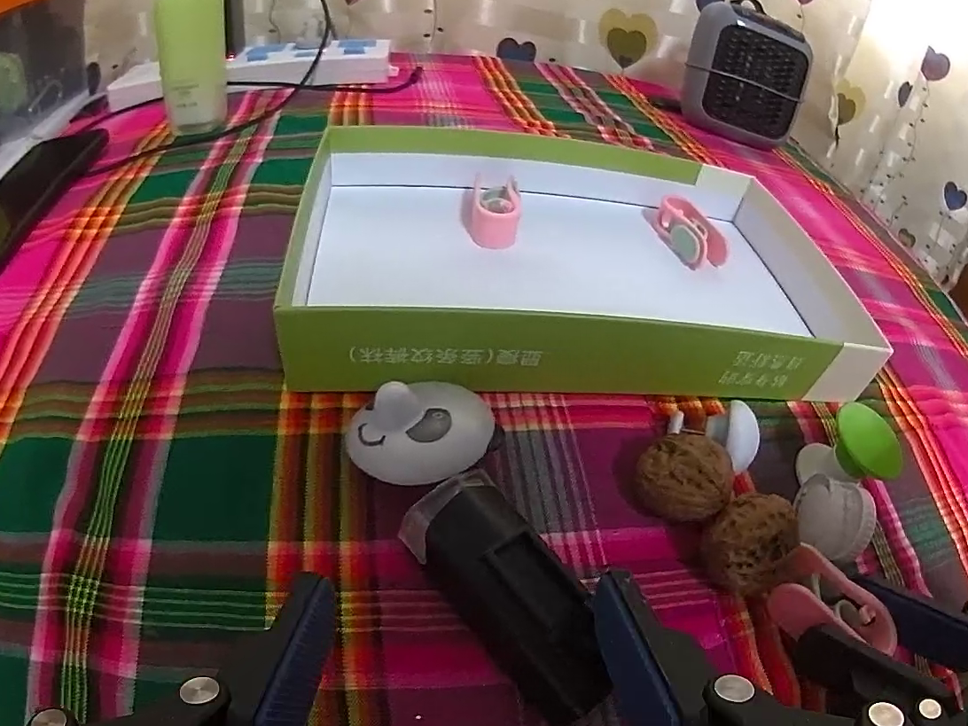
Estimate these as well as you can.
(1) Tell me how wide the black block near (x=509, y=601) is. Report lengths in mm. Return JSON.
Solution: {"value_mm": 27}
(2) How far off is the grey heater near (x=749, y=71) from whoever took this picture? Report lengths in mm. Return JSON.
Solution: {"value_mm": 347}
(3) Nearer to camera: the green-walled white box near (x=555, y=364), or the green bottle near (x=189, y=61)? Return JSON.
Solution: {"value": "green-walled white box"}
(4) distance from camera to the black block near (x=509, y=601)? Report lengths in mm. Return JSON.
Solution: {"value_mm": 122}
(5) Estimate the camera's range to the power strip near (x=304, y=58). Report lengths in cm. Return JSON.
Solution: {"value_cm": 34.8}
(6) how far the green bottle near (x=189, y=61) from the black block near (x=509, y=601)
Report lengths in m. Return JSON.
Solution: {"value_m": 0.368}
